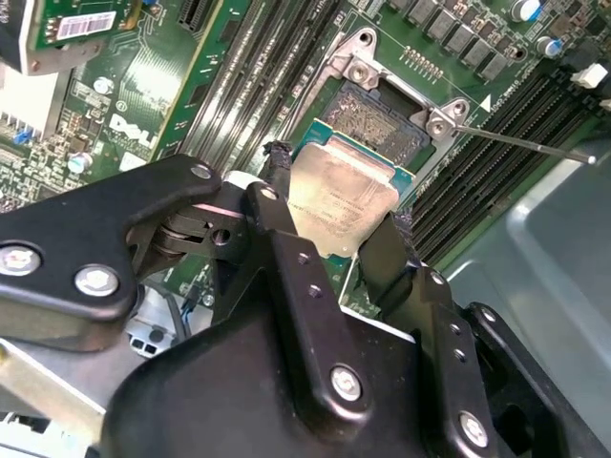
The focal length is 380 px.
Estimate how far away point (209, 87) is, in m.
0.172
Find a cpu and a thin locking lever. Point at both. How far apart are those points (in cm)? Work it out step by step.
Cpu: pixel (335, 212), depth ~ 14.7 cm
Thin locking lever: pixel (535, 145), depth ~ 13.5 cm
Offset in the image plane ~ 7.5 cm
Depth offset = 14.7 - 13.5 = 1.2 cm
Straight-line distance = sqrt(offset in the image plane**2 + depth offset**2) = sqrt(7.5**2 + 1.2**2) = 7.6 cm
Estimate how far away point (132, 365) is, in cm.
6.2
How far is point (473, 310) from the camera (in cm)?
11.4
